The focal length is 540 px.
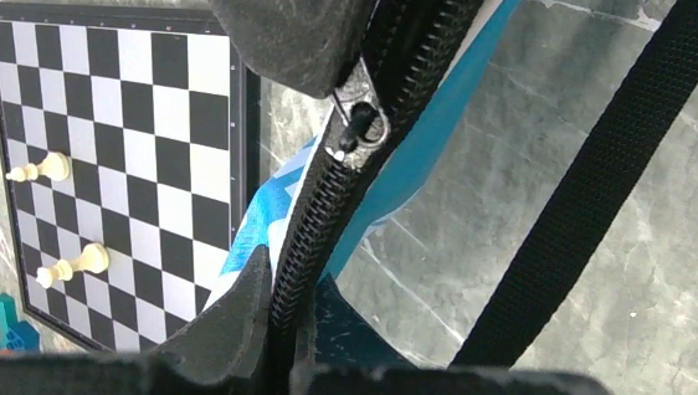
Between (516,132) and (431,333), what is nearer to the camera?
(516,132)

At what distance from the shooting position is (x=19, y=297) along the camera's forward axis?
1.959 ft

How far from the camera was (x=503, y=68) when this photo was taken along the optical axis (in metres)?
0.265

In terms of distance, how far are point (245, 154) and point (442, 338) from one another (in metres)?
0.165

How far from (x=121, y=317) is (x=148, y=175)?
147 mm

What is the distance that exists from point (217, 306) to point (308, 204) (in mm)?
27

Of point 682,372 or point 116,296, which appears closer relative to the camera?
point 682,372

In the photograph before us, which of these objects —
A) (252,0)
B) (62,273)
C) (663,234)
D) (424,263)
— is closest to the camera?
(252,0)

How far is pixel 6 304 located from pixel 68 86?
34.2cm

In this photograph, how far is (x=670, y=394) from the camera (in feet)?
0.866

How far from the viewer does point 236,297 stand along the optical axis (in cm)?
10.2

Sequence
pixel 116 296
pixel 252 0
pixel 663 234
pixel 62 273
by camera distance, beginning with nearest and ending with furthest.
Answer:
1. pixel 252 0
2. pixel 663 234
3. pixel 62 273
4. pixel 116 296

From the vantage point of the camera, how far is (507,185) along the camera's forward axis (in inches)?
10.96

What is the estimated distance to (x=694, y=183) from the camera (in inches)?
9.34

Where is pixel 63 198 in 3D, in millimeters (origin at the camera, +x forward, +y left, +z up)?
(457, 251, -1)

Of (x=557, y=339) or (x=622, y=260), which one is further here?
(x=557, y=339)

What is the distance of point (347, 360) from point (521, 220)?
22.2cm

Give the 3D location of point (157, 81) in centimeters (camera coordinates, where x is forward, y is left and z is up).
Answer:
(36.2, 13.2, 8.0)

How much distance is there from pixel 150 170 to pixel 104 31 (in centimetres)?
10.6

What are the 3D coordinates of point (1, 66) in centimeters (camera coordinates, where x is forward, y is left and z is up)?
(46.2, 31.3, 11.8)

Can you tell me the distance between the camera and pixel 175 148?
0.368 meters

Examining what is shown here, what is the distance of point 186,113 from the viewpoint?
354 mm

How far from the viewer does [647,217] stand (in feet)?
0.819
